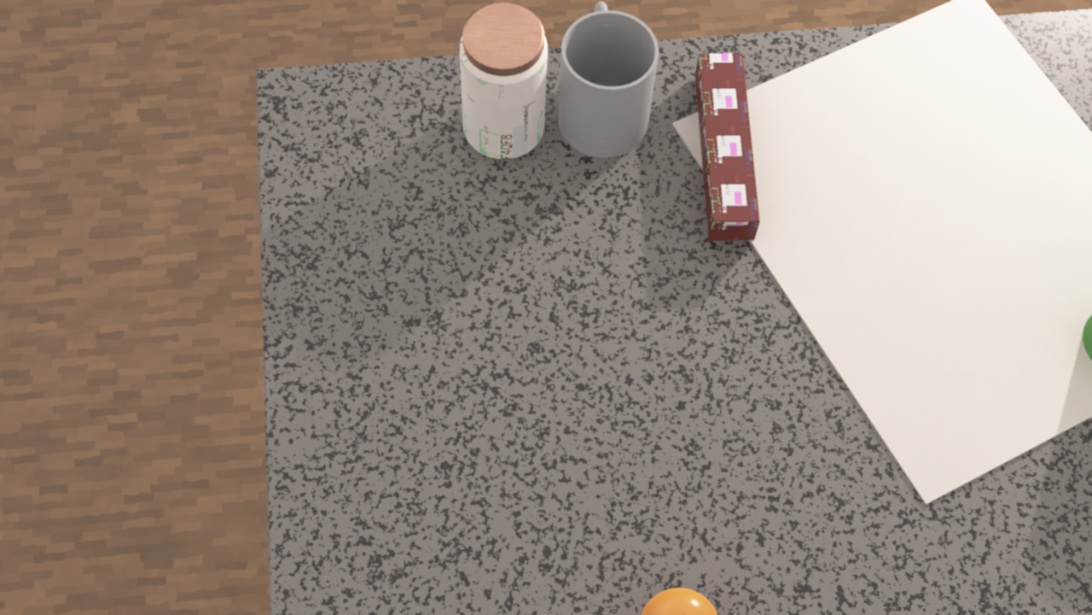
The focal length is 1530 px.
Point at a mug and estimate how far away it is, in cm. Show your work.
Pixel: (606, 62)
Edges: (594, 155), (615, 11)
Size in pixels = √((615 − 594)² + (155 − 11)²) = 146 px
Physical size ≈ 13.5 cm
Distance = focal length × physical size / size in pixels = 1530 × 13.5 / 146 = 141.5 cm
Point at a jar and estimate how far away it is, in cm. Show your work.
Pixel: (503, 80)
Edges: (461, 80), (545, 80)
Size in pixels = 545 − 461 = 84 px
Physical size ≈ 7.5 cm
Distance = focal length × physical size / size in pixels = 1530 × 7.5 / 84 = 136.6 cm
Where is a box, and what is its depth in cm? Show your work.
Pixel: (726, 148)
Edges: (701, 149), (751, 144)
Size in pixels = √((751 − 701)² + (149 − 144)²) = 50 px
Physical size ≈ 4.7 cm
Distance = focal length × physical size / size in pixels = 1530 × 4.7 / 50 = 143.8 cm
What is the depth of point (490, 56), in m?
1.315
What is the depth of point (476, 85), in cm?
134.2
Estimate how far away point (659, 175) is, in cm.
143.6
